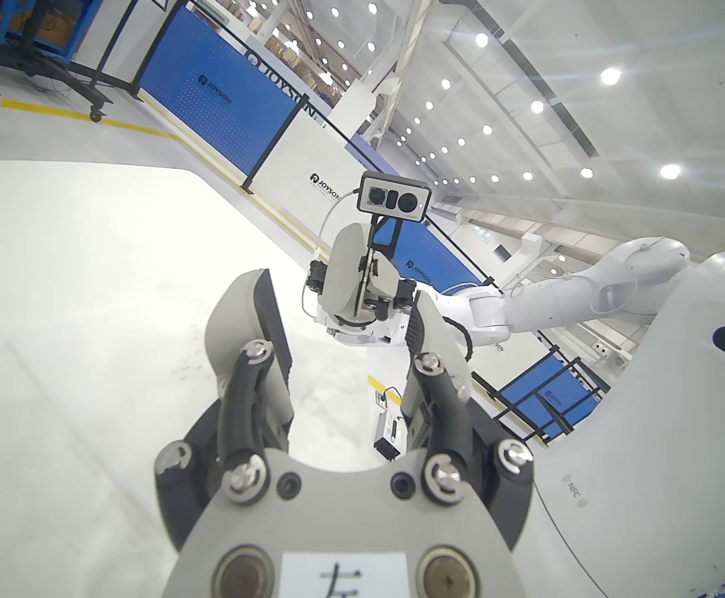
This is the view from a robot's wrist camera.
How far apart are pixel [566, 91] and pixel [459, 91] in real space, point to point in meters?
Estimated: 1.77 m.
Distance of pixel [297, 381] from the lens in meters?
Looks like 0.38 m.
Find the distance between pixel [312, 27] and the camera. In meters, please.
That's 4.90 m.
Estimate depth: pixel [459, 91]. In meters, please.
4.43 m, roughly.
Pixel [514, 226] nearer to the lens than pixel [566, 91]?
No.
